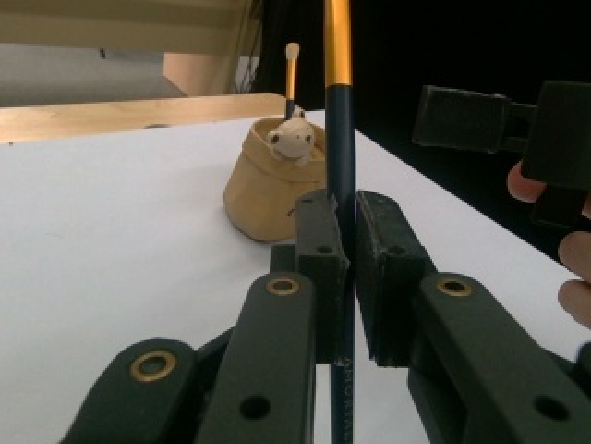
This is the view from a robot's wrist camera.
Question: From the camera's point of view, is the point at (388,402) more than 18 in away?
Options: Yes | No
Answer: No

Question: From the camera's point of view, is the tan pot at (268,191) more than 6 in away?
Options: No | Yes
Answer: Yes

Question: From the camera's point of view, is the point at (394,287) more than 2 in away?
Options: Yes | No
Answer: Yes

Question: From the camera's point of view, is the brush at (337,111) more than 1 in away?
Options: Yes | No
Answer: Yes

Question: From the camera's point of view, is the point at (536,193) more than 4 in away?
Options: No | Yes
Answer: Yes

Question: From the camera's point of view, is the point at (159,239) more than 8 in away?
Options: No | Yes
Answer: Yes

